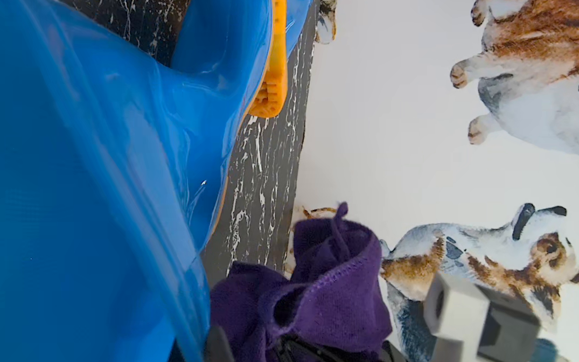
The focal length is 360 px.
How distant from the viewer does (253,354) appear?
0.249m

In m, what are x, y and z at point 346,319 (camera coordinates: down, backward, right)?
(0.080, -0.252, 0.032)

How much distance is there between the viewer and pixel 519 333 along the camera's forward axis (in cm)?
25.0

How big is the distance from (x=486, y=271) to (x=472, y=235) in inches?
2.21

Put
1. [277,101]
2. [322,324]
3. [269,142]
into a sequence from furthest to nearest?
[269,142], [277,101], [322,324]

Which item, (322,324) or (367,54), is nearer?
(322,324)

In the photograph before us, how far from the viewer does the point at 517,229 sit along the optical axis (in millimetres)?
700

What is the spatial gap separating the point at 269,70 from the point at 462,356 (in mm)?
282

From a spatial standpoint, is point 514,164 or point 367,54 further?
point 367,54

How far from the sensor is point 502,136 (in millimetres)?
710

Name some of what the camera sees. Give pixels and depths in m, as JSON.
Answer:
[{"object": "dark-purple cloth", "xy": [309, 306], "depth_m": 0.239}]

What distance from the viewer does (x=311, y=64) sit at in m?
0.787

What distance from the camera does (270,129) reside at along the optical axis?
1.891ft

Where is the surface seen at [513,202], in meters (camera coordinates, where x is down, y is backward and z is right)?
(0.027, -0.702, 0.348)

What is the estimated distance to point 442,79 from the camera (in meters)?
0.737

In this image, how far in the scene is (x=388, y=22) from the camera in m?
0.765

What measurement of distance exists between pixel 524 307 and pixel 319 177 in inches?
21.13

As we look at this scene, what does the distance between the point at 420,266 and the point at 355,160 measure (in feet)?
0.676
